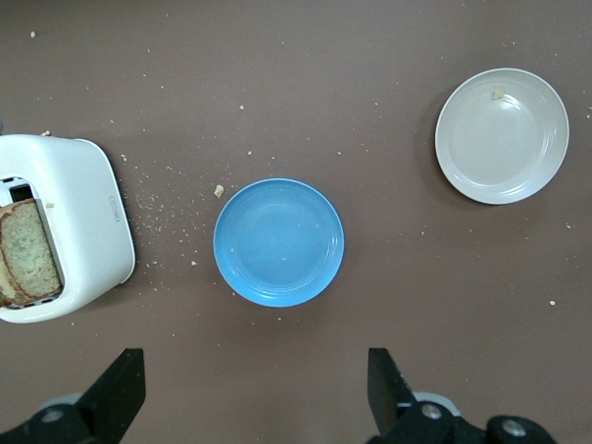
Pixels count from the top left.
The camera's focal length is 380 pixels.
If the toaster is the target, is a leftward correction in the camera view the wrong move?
no
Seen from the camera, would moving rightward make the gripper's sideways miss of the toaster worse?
yes
